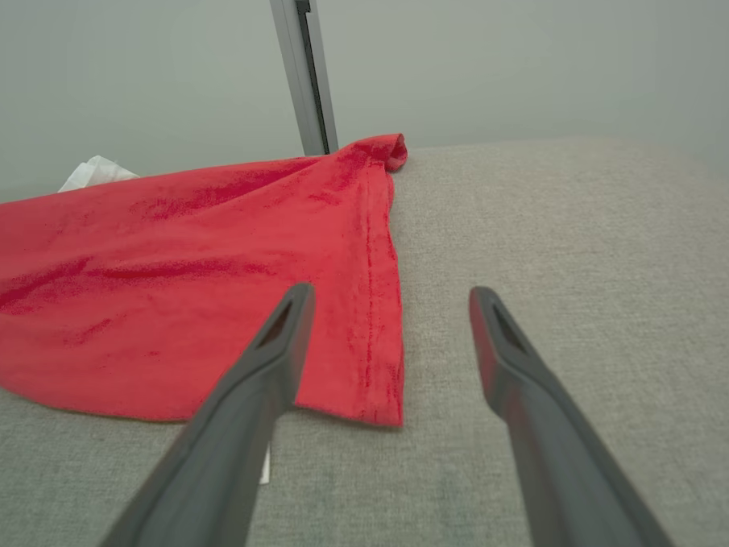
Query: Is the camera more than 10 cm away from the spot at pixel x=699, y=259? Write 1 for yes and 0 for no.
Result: 1
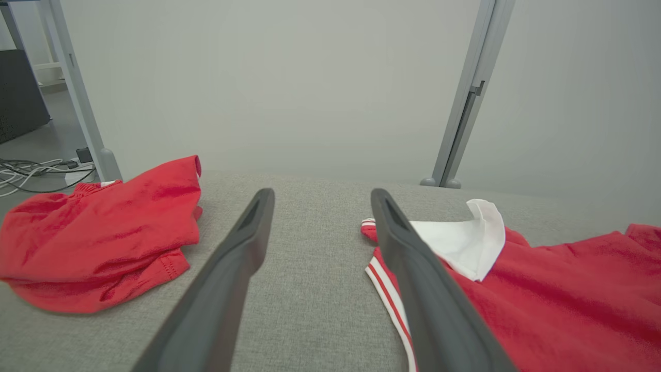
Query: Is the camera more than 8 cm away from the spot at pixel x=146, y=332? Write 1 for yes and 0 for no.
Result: 1
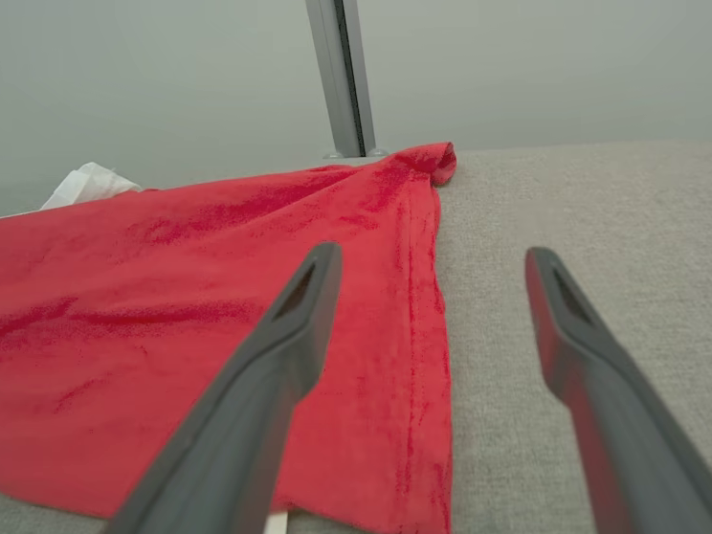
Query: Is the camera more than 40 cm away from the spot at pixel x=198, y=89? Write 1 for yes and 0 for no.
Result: 1
